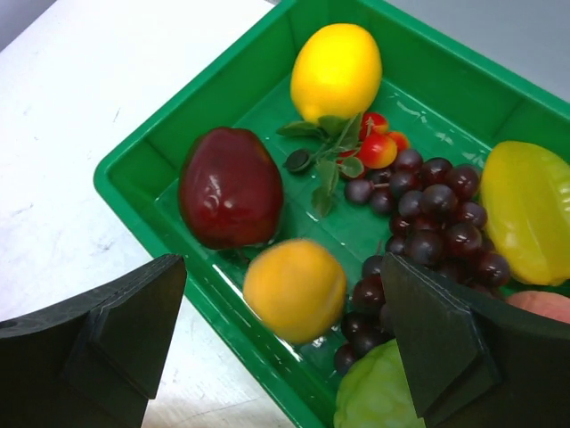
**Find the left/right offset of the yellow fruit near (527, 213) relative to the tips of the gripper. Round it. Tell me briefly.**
Roughly 15 centimetres right.

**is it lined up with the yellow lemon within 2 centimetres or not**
No

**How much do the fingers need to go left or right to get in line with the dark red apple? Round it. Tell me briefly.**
Just about 3 centimetres left.

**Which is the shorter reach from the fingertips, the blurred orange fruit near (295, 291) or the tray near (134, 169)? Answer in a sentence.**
The blurred orange fruit — that one's closer.

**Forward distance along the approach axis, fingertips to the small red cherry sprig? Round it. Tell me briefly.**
11 centimetres more.

